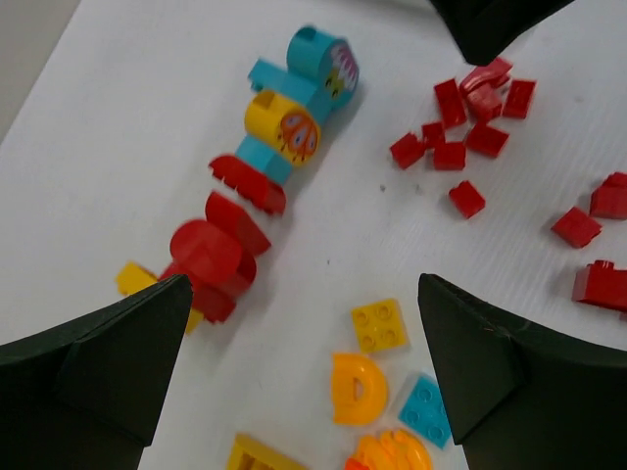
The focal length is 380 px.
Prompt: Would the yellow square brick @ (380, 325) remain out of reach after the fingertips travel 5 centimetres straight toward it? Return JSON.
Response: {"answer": true}

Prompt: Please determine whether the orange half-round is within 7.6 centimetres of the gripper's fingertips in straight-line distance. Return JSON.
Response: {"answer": false}

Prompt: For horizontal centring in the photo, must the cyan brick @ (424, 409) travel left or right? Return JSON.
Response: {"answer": "left"}

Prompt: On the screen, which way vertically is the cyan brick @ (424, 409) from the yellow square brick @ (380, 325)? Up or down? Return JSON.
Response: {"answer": "down"}

